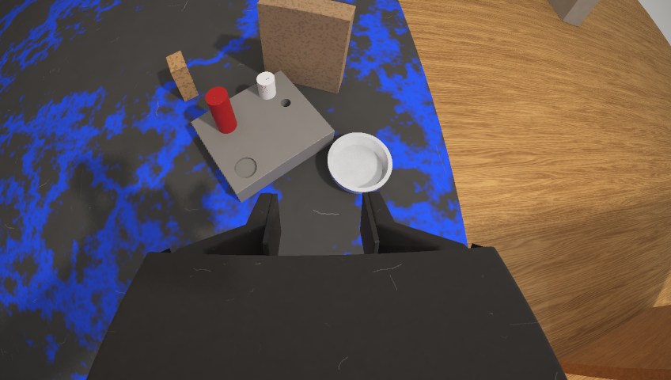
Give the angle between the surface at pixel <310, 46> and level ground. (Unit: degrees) 90°.
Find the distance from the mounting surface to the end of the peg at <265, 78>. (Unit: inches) 1 inch.
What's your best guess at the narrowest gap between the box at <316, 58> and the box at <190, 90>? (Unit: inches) 3 inches.
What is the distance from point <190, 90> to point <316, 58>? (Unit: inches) 6 inches.
